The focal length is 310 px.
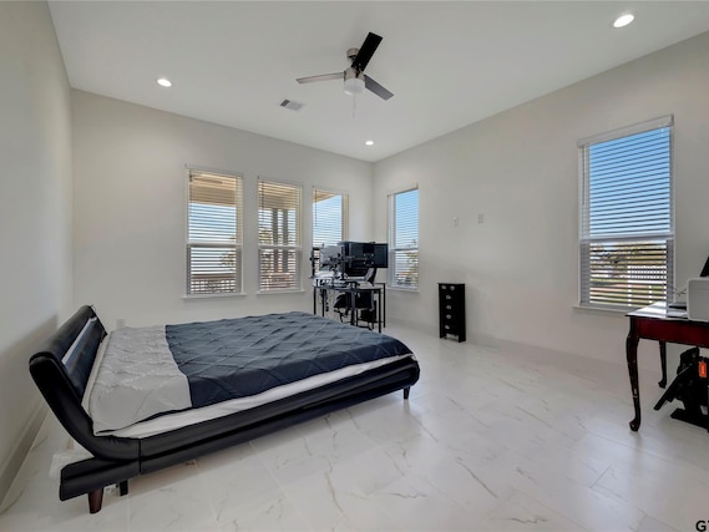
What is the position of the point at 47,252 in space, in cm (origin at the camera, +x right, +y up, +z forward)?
(-245, 11, 255)

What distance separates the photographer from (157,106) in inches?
160

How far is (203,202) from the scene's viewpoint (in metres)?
4.53

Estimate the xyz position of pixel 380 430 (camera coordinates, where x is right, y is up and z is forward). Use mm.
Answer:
(182, -1139, 2175)

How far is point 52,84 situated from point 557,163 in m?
5.01

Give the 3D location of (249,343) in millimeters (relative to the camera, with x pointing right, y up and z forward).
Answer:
(-832, -615, 2514)

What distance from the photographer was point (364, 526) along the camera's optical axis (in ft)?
4.54

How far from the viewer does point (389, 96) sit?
10.3 feet

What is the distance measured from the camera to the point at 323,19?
8.36ft

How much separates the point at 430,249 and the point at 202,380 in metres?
4.10

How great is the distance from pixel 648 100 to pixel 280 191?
15.1ft

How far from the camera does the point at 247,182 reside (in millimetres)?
4817

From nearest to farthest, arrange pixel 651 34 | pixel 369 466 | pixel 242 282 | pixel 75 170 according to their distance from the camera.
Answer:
1. pixel 369 466
2. pixel 651 34
3. pixel 75 170
4. pixel 242 282

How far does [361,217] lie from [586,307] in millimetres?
3921

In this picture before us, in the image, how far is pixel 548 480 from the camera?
1657 mm

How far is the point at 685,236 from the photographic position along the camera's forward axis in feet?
8.96

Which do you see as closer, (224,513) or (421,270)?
(224,513)

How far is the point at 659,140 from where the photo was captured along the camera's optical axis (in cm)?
289

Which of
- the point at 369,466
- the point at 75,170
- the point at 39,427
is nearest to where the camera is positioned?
the point at 369,466

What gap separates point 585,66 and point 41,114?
480 cm

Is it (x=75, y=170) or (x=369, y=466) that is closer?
(x=369, y=466)

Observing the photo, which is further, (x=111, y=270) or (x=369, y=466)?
(x=111, y=270)

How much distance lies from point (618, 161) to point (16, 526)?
5019 mm
